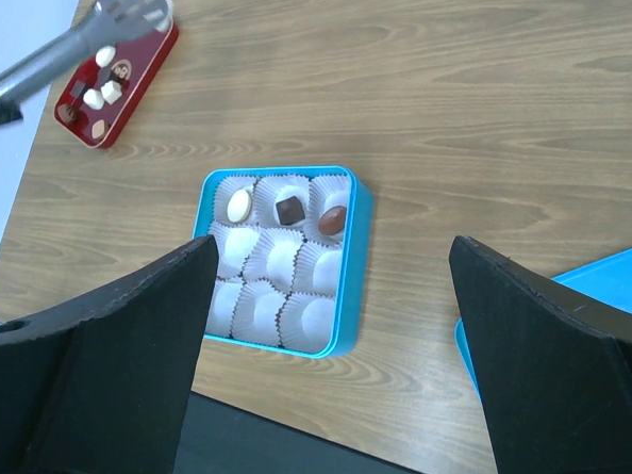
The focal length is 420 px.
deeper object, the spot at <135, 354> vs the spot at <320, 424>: the spot at <320, 424>
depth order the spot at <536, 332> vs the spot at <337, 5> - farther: the spot at <337, 5>
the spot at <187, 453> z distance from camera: 47.0 cm
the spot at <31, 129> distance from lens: 78.5 cm
